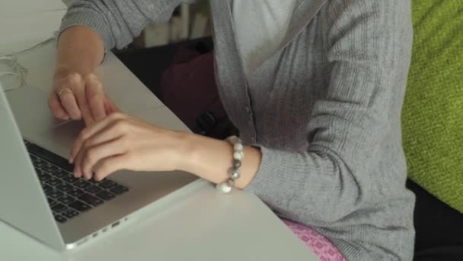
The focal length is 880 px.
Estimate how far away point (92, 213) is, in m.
1.078
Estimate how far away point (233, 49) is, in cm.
148.4
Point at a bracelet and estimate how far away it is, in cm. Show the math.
Location: (235, 165)
Endpoints: (227, 192), (239, 138)
Size in pixels = √((239 - 227)² + (192 - 138)²) = 55 px
Real size ≈ 7.0 cm
Depth = focal length × real size / size in pixels = 880 × 7.0 / 55 = 112.0 cm
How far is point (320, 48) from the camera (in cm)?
133.2
